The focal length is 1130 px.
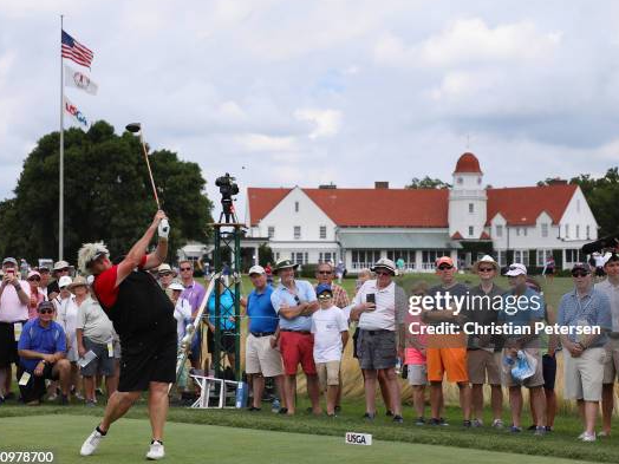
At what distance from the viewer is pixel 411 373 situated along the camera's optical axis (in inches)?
564

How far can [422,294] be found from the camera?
14.2 metres

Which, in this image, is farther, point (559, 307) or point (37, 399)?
point (37, 399)

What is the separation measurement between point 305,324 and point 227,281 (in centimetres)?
210

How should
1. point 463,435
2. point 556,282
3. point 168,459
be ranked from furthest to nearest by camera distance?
point 556,282, point 463,435, point 168,459

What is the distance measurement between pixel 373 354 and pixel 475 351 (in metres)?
1.38

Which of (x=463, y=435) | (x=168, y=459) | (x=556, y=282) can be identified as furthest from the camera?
(x=556, y=282)

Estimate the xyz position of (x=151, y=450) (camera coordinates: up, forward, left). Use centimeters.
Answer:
(-175, 909, 127)

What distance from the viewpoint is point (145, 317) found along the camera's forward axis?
31.0 feet

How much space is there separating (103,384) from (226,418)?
263 inches

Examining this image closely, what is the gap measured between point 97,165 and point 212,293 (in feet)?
209

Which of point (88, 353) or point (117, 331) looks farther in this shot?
point (88, 353)

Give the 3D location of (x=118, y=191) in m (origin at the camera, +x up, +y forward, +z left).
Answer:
(2.77, 78.12, 13.16)

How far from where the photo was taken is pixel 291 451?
9597mm

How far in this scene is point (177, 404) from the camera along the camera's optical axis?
16.2m

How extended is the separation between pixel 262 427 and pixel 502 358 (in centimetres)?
317

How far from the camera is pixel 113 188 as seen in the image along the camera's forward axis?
78.3 metres

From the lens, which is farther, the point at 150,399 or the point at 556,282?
the point at 556,282

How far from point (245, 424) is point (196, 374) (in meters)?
3.90

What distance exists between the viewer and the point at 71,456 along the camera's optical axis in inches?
364

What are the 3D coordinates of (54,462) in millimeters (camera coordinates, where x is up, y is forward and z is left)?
(-1798, 8848, 1987)

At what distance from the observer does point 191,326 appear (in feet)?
53.7

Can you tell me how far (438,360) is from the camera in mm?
13817
